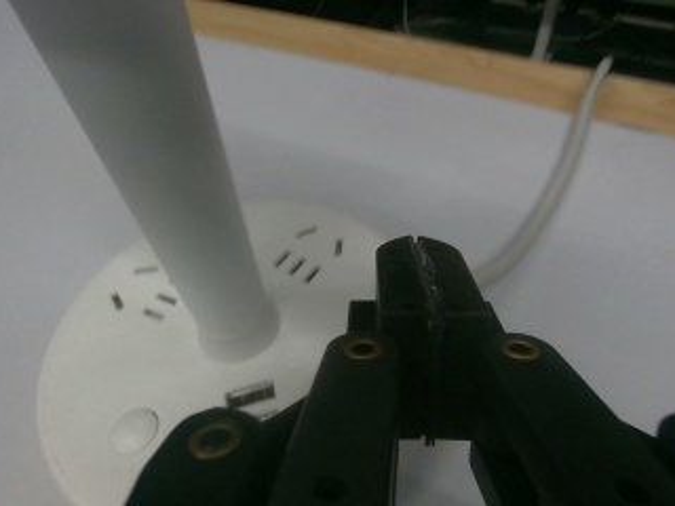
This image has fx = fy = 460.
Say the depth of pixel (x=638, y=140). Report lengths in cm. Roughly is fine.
That's 23 centimetres.
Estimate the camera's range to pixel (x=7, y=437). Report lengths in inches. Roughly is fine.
6 inches from the camera.
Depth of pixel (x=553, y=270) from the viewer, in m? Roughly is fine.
0.18 metres from the camera.
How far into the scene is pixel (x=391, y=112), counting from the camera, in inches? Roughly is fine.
Roughly 10 inches.
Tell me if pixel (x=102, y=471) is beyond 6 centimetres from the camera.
yes
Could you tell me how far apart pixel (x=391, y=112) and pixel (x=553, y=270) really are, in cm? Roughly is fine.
My estimate is 13 centimetres.
